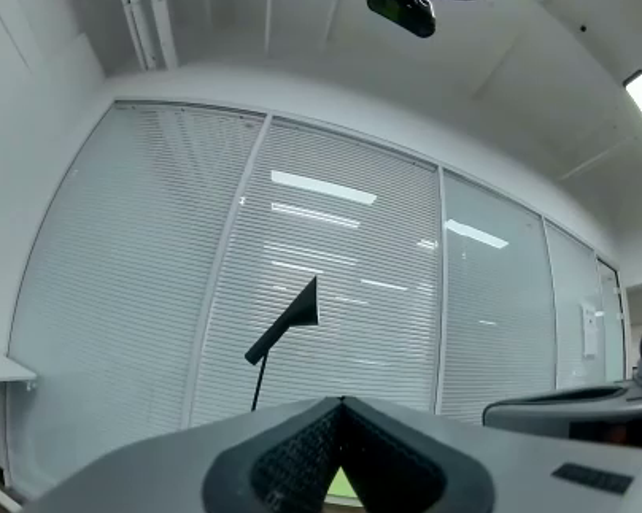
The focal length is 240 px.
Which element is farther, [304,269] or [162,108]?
[162,108]

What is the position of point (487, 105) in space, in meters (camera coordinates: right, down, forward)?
(1.663, -1.621, 1.973)

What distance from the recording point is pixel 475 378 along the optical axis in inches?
39.02

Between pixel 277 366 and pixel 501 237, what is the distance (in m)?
1.56

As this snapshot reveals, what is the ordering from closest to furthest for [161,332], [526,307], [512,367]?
[161,332] < [512,367] < [526,307]

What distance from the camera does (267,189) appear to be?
115.9 centimetres

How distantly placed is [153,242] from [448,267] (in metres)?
1.45

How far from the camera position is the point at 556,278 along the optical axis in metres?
1.36

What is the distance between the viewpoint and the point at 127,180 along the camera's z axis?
104.1 centimetres

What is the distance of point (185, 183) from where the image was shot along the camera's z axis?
3.574ft

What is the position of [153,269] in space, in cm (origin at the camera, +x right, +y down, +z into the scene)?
(-71.7, 4.0, 92.7)

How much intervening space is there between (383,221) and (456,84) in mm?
1927

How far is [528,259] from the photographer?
1346 mm

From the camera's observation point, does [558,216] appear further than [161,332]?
Yes

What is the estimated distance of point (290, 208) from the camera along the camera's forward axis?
114.4 centimetres

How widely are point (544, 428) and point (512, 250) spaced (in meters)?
1.73

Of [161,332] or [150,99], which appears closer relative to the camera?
[161,332]

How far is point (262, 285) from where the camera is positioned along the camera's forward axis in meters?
1.00

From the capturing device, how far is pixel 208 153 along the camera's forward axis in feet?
3.84

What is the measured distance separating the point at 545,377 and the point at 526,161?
1.93 metres

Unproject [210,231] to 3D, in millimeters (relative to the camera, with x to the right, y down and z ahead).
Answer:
(-489, -118, 1032)

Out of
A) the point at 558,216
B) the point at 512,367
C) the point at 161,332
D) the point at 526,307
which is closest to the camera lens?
the point at 161,332

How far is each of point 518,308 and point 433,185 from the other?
95.7cm
